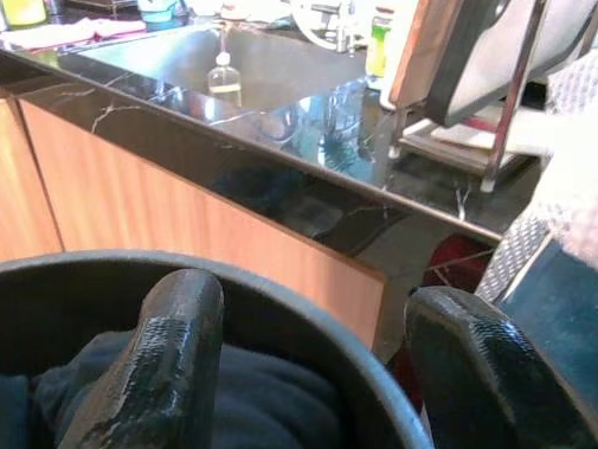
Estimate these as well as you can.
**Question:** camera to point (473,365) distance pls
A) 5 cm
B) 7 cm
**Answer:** B) 7 cm

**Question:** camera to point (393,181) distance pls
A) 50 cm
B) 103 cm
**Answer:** A) 50 cm

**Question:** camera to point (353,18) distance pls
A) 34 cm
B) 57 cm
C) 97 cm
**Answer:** C) 97 cm

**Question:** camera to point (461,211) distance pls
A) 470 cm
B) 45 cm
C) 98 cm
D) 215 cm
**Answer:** B) 45 cm

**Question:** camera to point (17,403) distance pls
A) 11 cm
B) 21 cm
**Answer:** B) 21 cm

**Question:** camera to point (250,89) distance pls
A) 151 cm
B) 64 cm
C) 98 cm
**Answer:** C) 98 cm

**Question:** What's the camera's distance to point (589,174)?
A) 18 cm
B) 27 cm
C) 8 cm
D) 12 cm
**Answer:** B) 27 cm

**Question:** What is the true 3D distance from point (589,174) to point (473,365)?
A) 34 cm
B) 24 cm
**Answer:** B) 24 cm

